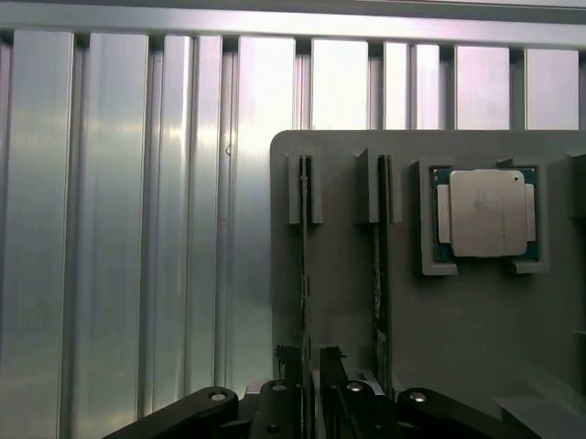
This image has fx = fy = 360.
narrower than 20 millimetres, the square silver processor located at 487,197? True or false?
False.

